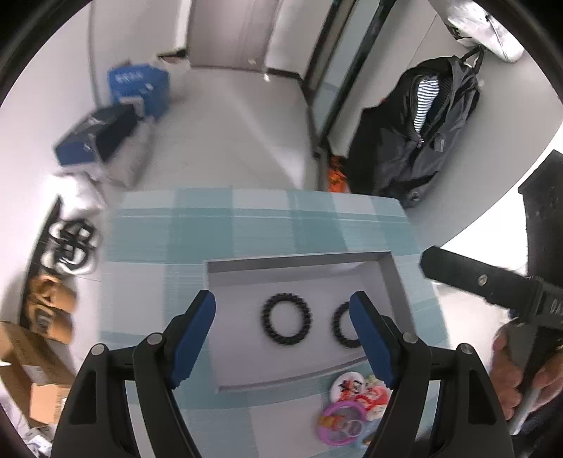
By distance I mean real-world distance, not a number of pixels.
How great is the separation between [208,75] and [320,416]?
2204mm

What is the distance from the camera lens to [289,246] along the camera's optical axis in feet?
0.817

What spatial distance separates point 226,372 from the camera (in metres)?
0.163

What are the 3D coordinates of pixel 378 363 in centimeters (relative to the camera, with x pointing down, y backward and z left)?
(4.9, -6.9, -3.8)

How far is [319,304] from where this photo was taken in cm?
22.0

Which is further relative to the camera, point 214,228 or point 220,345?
point 214,228

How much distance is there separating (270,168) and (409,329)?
90.0 cm

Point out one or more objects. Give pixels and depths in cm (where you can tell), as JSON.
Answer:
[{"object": "dark jacket", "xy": [422, 134], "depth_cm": 34.2}, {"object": "floor stand blue boxes", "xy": [95, 137]}, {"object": "shallow grey tray", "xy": [299, 262], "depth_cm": 18.7}, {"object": "purple ring", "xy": [340, 425]}, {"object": "small table", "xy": [246, 218], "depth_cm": 25.2}]

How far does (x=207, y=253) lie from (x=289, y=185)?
74.9cm

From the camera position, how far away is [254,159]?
955 millimetres

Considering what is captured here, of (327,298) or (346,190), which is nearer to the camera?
(327,298)

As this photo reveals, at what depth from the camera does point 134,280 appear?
0.181 meters

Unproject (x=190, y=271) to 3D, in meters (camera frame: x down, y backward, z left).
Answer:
(0.031, -0.204, 0.092)

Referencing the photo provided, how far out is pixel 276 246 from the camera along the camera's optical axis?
0.802ft

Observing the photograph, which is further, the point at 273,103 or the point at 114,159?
the point at 273,103

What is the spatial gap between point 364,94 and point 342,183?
0.396 meters

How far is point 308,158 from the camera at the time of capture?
41.43 inches

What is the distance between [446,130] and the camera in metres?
0.302
